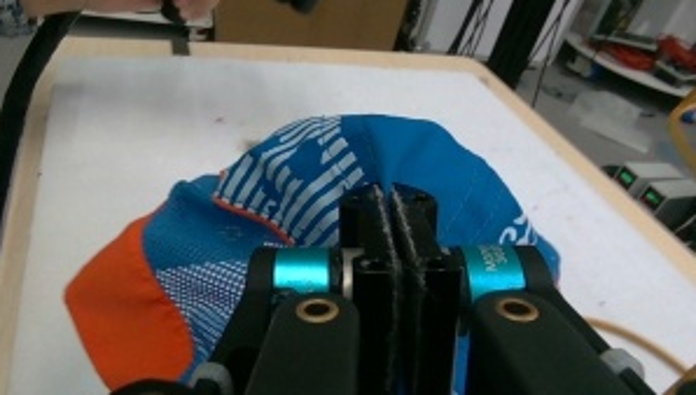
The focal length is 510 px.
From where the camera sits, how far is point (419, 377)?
0.289 feet

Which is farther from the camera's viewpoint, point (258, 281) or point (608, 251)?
point (608, 251)

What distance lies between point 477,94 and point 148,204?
43.9 cm

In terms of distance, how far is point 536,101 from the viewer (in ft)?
7.712

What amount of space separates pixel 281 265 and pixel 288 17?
6.522ft

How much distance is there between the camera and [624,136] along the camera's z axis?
2278mm

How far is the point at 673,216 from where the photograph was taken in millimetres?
1564

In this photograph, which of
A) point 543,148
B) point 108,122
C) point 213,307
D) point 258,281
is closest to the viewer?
point 258,281

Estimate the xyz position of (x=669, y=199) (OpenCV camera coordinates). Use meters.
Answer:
(0.952, 0.007, 1.530)

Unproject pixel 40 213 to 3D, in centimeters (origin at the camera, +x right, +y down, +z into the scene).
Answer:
(-21.0, 1.1, 33.7)

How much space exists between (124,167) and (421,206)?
0.340 m

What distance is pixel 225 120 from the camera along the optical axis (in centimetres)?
47.3

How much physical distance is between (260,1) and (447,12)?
0.725 m

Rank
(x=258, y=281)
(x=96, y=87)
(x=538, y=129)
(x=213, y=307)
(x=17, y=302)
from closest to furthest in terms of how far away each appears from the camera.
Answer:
(x=258, y=281), (x=213, y=307), (x=17, y=302), (x=96, y=87), (x=538, y=129)

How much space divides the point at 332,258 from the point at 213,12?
201.1 cm

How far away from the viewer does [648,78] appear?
260.2 cm

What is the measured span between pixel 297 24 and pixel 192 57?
4.896ft

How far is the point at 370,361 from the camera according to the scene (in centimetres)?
8.8

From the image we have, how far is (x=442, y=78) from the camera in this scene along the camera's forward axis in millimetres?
662

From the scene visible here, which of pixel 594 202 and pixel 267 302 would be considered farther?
pixel 594 202

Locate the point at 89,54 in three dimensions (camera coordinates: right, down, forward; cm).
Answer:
(-26.9, -14.8, 51.8)

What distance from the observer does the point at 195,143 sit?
0.435 meters

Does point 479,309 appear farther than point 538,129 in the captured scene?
No
